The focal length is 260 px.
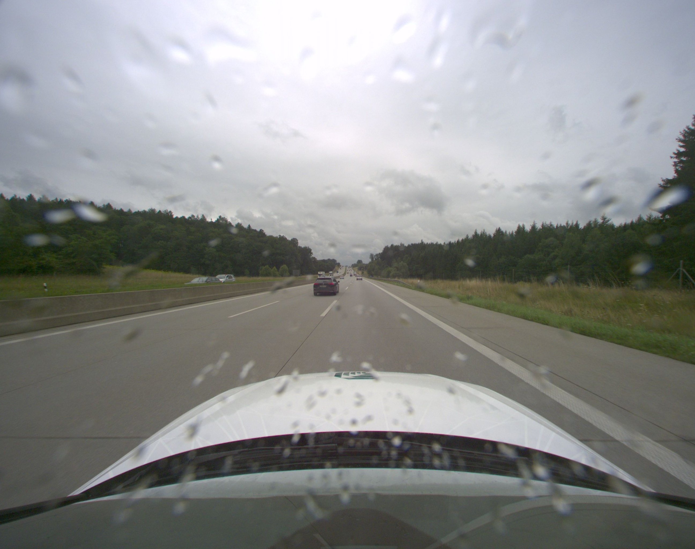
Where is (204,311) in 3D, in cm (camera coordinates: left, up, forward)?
(656, -169, 1154)

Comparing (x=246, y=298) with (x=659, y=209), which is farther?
(x=659, y=209)

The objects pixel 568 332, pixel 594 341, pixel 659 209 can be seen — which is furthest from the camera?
pixel 659 209

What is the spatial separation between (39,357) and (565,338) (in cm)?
1102

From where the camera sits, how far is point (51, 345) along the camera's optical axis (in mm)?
6014

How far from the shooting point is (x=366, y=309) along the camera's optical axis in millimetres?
11567

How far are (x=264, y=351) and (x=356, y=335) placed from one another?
228cm

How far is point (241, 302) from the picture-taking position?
15316mm

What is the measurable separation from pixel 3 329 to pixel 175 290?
6.85 meters

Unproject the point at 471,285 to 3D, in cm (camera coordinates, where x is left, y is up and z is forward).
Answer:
(-1076, -110, 2341)

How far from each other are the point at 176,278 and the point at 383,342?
209ft

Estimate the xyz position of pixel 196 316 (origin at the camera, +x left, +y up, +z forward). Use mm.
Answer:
(6001, -1660, 10001)

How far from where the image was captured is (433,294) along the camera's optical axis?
19.0 m

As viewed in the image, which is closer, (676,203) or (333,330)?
(333,330)

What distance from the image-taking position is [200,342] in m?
6.02

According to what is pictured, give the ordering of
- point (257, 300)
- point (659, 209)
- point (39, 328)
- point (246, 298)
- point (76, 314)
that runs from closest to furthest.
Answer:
point (39, 328) < point (76, 314) < point (257, 300) < point (246, 298) < point (659, 209)

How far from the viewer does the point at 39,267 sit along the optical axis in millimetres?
35369

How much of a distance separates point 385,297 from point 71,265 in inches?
1972

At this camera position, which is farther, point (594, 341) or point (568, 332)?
point (568, 332)

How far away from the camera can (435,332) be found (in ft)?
22.3

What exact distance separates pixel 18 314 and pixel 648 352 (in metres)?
15.5

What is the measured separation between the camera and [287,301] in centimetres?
1558

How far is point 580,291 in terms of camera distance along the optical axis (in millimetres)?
12906
